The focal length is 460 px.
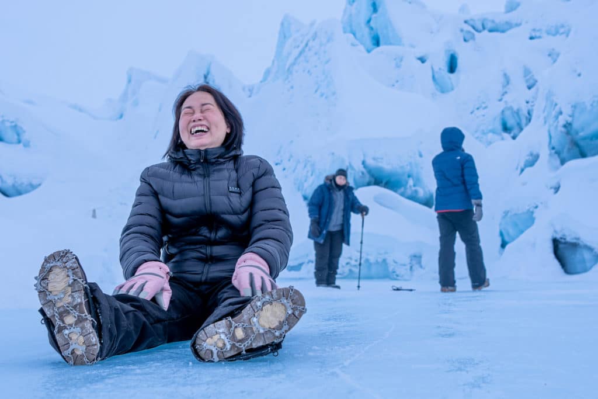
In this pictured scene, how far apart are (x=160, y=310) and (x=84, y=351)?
282mm

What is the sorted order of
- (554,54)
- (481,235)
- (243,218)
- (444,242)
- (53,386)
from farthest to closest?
(554,54)
(481,235)
(444,242)
(243,218)
(53,386)

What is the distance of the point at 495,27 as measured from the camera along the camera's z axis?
79.1 feet

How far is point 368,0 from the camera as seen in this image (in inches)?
914

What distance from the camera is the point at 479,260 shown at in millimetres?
3691

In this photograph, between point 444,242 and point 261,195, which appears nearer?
point 261,195

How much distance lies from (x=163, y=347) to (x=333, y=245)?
3.54 meters

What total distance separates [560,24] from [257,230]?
25.5 m

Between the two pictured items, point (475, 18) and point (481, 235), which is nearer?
point (481, 235)

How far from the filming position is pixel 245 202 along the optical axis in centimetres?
155

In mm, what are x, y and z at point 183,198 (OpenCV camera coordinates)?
(-387, -4, 1521)

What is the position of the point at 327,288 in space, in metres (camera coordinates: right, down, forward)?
(0.28, 0.88, 4.52)

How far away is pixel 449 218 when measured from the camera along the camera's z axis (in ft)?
12.3

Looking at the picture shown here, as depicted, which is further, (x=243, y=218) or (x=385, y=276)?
(x=385, y=276)

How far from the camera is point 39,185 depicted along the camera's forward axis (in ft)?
40.8

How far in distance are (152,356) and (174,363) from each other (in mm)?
145

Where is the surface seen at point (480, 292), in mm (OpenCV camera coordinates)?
(1414, 722, 3537)

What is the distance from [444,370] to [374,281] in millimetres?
5671

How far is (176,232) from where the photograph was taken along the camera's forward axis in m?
1.56

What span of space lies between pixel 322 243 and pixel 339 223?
0.29m

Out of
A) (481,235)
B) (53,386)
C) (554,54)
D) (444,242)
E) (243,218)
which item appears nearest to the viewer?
(53,386)

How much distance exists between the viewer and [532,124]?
29.1ft

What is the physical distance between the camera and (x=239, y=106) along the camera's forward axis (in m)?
10.9
